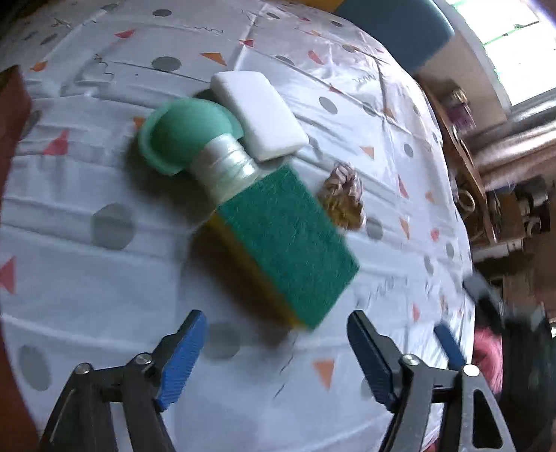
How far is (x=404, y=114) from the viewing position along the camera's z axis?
0.355 m

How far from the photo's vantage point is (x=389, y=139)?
323 mm

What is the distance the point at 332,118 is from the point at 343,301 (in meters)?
0.216

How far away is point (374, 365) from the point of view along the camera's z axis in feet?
0.238

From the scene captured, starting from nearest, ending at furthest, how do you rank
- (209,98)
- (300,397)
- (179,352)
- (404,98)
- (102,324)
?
(179,352) → (102,324) → (300,397) → (209,98) → (404,98)

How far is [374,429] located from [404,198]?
309 mm

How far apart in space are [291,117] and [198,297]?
0.561 ft

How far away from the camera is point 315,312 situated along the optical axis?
0.143m

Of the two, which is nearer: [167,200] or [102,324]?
[102,324]

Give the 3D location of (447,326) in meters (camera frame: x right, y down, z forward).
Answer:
(0.171, 0.096, 0.169)

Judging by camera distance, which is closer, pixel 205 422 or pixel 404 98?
pixel 205 422

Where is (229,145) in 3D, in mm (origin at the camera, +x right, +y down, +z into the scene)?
(-31, -52, 139)

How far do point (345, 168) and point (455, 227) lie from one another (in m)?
0.351

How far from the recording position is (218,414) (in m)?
0.112

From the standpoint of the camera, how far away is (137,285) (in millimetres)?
117

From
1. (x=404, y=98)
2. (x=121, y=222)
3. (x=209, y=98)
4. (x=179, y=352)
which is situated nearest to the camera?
(x=179, y=352)

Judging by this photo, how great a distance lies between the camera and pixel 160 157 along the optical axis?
0.427 feet

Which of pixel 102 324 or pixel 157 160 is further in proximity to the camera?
pixel 157 160

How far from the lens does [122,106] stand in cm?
13.8

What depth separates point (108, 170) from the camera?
0.123 meters

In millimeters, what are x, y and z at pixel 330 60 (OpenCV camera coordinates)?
(91, -297, 323)

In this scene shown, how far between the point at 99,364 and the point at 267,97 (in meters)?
0.243

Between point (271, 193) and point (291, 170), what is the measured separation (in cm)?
2.8
